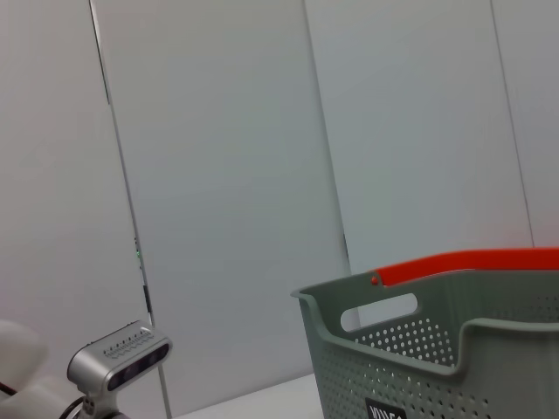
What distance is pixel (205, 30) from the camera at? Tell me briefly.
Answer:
It's about 902 mm away.
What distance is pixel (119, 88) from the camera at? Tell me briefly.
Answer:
It's about 846 mm away.
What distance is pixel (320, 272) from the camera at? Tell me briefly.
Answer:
It's about 957 mm away.
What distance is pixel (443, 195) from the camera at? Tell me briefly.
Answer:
It's about 746 mm away.
